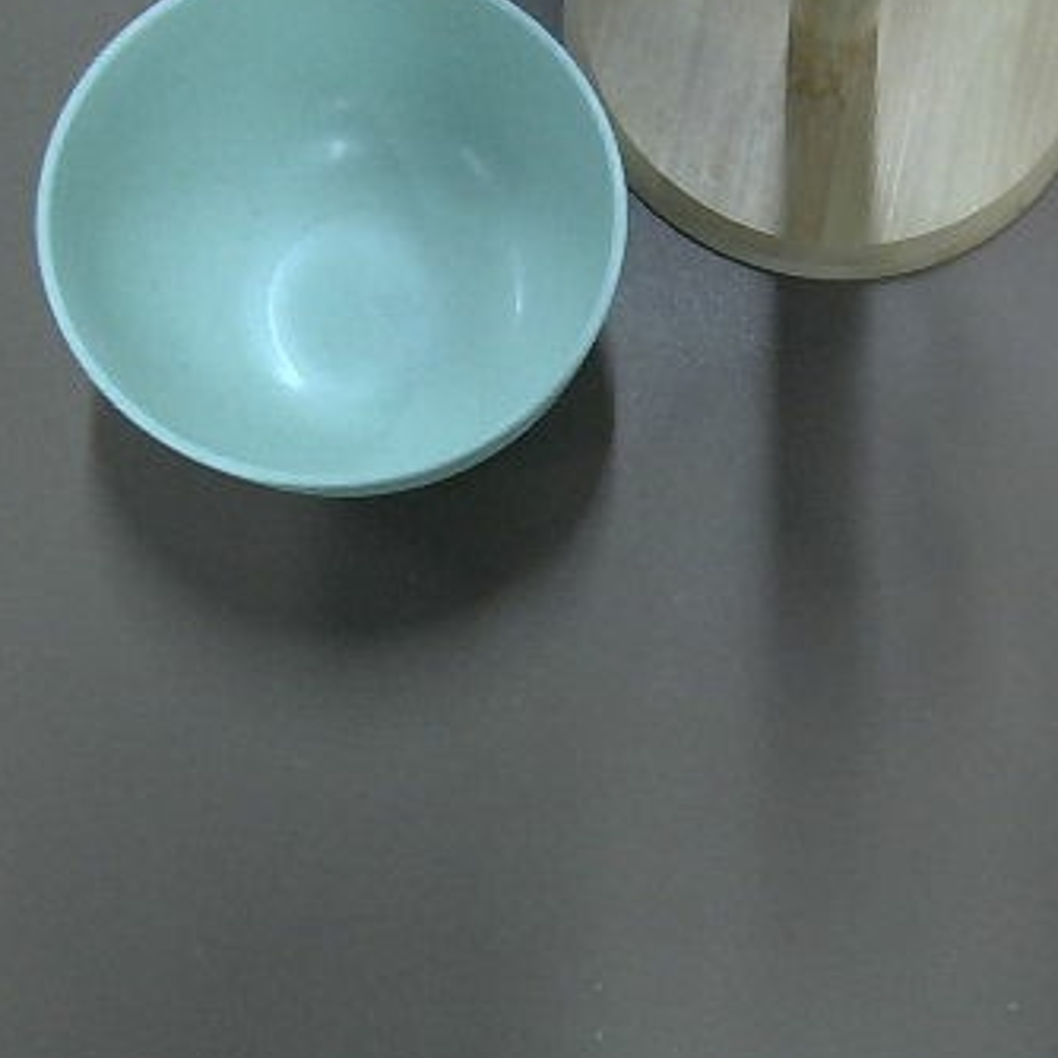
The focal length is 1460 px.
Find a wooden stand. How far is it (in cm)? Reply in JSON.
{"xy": [844, 93], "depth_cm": 40.2}
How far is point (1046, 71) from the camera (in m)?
0.408
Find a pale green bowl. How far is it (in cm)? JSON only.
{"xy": [331, 182], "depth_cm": 38.4}
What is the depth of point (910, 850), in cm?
37.9
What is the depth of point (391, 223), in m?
0.387
